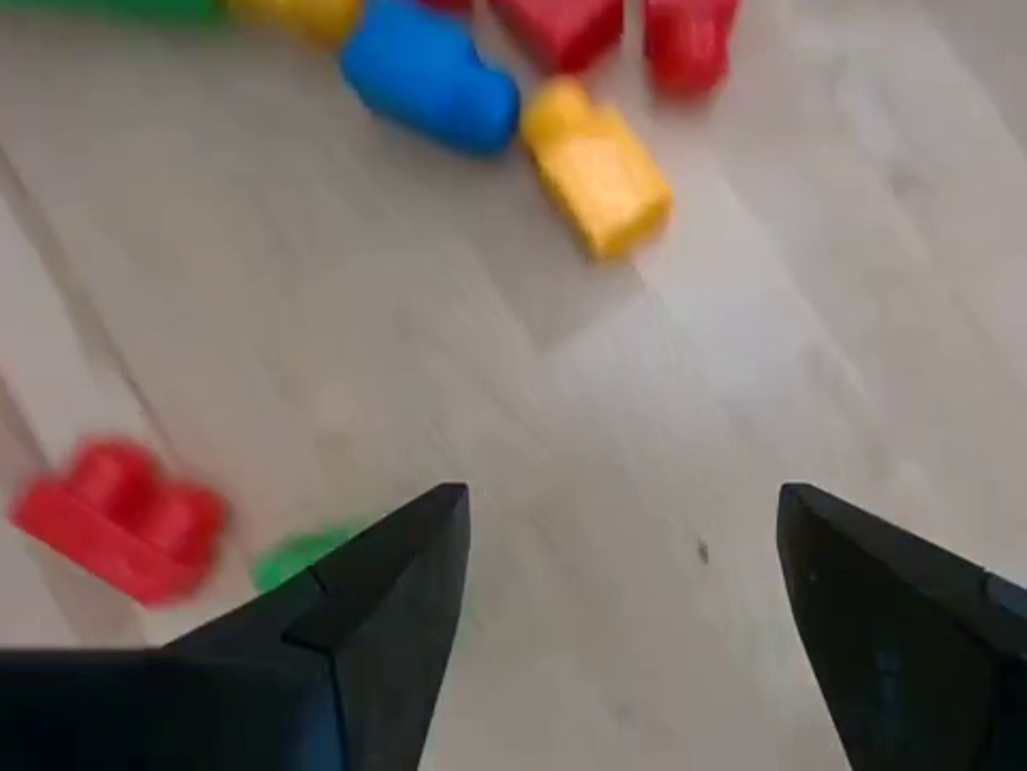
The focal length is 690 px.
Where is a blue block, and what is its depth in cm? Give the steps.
Location: (422, 82)
Endpoints: (354, 37), (518, 114)
Apparent span = √((518 - 354)² + (114 - 37)²) = 181 px
Actual span ≈ 6.2 cm
Distance from the camera = focal length · actual span / apparent span = 690 · 6.2 / 181 = 23.6 cm
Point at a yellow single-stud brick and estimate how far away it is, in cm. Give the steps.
Location: (600, 170)
Endpoints: (550, 193), (633, 136)
Apparent span = √((633 - 550)² + (193 - 136)²) = 101 px
Actual span ≈ 3.3 cm
Distance from the camera = focal length · actual span / apparent span = 690 · 3.3 / 101 = 22.5 cm
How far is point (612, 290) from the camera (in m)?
0.257
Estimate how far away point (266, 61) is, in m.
0.271
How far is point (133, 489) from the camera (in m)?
0.250
